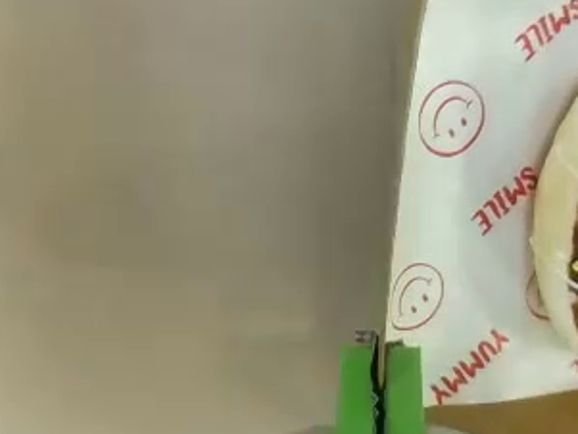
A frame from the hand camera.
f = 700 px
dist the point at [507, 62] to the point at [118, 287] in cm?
17.8
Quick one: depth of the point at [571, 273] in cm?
15.6
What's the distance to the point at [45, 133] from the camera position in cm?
25.1
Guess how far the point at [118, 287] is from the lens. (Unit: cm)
27.2
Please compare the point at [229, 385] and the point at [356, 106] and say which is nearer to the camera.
point at [356, 106]
